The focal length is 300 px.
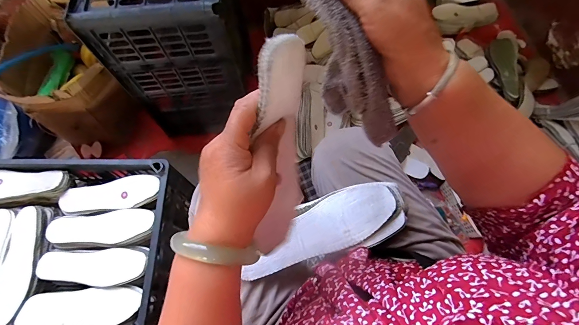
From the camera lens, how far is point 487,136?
25.8 centimetres

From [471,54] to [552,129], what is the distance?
342 mm

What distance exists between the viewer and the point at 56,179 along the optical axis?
0.643 metres

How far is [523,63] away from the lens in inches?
41.01

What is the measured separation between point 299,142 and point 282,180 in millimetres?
559

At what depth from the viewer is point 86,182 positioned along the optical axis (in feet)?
2.330

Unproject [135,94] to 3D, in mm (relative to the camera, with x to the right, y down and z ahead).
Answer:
(-378, -168, 727)

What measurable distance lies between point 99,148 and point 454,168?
980 millimetres

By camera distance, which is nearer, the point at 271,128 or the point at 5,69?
the point at 271,128

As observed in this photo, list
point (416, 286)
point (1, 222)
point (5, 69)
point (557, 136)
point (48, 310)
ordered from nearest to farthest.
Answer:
point (416, 286)
point (48, 310)
point (1, 222)
point (5, 69)
point (557, 136)

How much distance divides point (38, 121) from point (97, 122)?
15.9cm

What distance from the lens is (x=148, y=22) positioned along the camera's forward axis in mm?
545

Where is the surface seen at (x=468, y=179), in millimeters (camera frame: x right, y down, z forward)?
(172, 16, 284)

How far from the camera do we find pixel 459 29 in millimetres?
1098

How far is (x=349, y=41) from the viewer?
239mm

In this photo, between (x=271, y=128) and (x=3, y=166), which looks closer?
(x=271, y=128)

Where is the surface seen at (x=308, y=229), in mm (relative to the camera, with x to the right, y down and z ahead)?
(26, 90, 397)

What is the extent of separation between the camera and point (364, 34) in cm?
24.6

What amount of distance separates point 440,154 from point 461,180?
33mm

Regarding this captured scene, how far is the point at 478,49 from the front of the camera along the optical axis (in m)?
1.008

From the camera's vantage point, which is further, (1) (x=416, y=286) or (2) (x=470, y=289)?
(1) (x=416, y=286)

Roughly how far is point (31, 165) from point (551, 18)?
1.567m

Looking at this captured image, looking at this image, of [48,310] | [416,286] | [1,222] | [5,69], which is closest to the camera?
[416,286]
